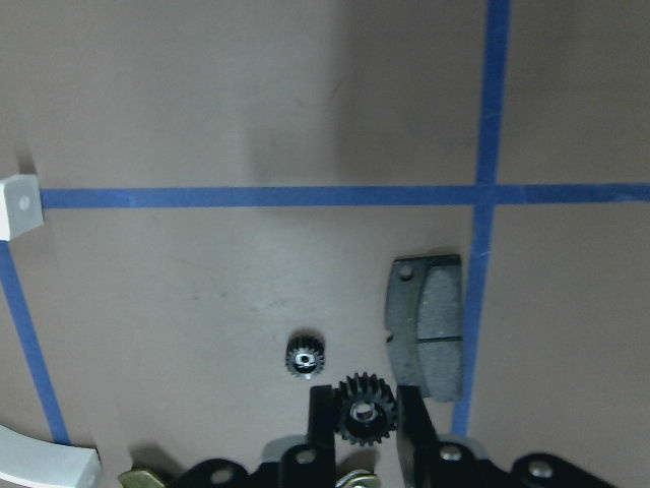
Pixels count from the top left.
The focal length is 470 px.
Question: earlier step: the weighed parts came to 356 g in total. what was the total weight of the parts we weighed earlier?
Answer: the parts weighed 356 g in total.

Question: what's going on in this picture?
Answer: a black gripper holds a small dark gear above a greyish-brown surface marked with blue tape, with another gear, a brake-pad-like part and a few metal pieces around.

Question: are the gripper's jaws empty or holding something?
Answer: holding something

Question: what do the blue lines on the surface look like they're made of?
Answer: they look like strips of blue tape.

Question: camera to the smaller black gear at (x=304, y=357) distance pls
Answer: 25.8 centimetres

